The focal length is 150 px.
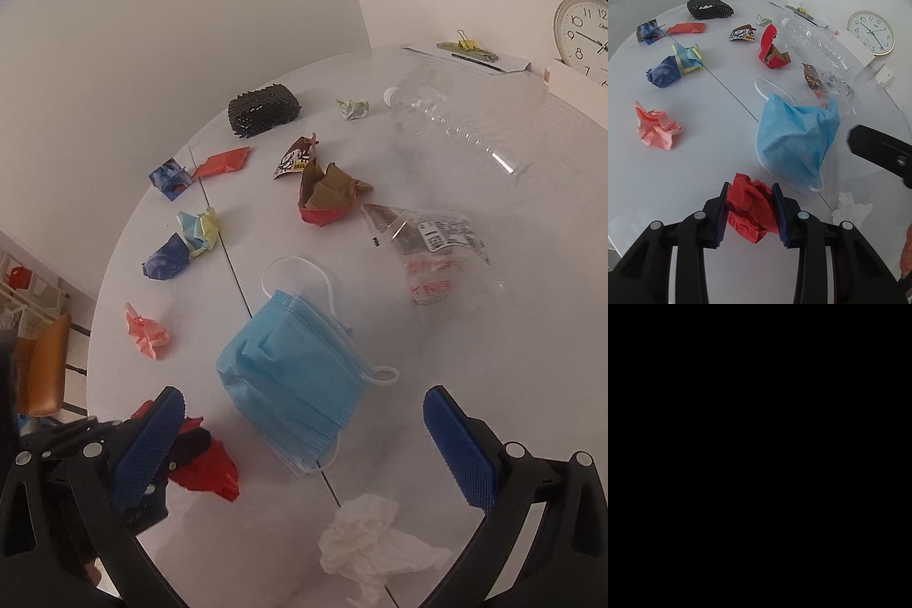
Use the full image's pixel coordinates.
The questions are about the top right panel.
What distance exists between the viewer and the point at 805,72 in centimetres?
22.0

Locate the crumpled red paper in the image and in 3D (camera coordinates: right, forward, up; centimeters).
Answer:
(751,212), at (-0.6, 9.1, -4.0)

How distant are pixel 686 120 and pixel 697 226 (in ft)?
0.425

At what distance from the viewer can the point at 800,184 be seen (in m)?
0.166

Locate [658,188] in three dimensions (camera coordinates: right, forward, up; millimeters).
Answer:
(-104, 123, -38)

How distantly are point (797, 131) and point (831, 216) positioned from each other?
0.133 metres

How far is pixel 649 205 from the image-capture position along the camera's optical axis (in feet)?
0.373

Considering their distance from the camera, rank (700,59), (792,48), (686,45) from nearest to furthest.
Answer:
(700,59)
(686,45)
(792,48)

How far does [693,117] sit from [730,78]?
0.285ft

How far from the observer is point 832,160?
20.3 cm

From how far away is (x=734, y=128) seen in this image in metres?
0.171

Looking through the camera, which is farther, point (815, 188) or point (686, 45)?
point (686, 45)

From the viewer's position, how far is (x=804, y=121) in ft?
0.412

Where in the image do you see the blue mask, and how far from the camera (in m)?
[794, 146], 0.143 m

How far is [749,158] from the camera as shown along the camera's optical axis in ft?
0.540

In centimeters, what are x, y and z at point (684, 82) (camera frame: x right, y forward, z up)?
(-10.4, 17.1, 9.7)

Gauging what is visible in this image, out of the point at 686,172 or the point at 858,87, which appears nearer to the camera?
the point at 686,172

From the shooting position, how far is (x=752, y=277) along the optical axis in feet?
0.394

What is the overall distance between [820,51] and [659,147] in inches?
15.16
